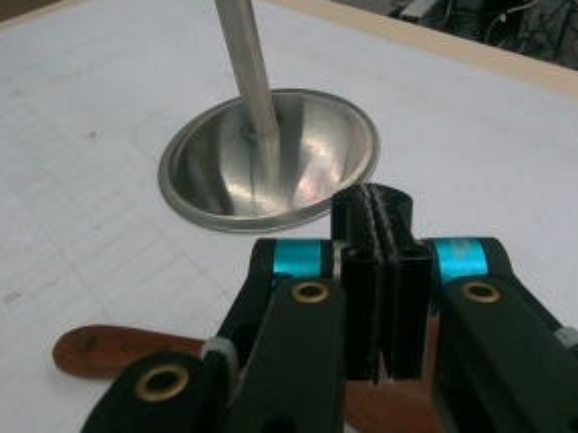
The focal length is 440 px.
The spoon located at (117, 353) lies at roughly 19 centimeters from the camera.
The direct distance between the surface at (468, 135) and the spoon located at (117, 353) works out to 24 centimeters.
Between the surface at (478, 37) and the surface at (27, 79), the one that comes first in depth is the surface at (27, 79).
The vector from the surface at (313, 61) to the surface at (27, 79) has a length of 27 centimeters.
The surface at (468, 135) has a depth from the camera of 28 centimeters.
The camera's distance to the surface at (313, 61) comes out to 37 centimeters.
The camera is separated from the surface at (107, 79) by 41 centimeters.
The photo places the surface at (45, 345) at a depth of 22 centimeters.
